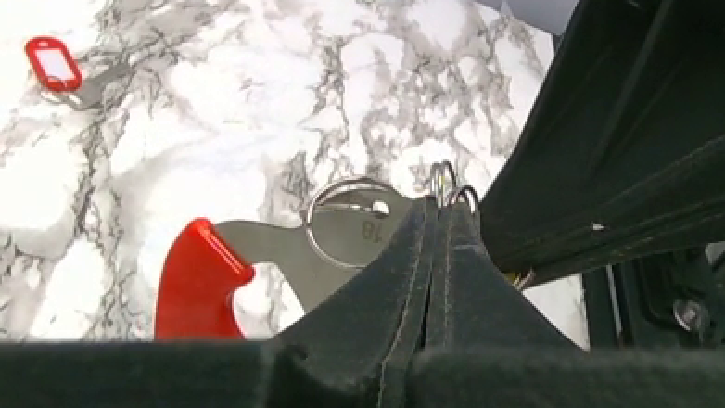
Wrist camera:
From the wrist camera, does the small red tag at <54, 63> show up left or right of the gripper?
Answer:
Going by the photo, left.
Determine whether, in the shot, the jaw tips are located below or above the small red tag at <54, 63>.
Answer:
The jaw tips appear below the small red tag at <54, 63> in the shot.
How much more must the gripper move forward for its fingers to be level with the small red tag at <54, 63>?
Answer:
22.4 cm along the approach axis.
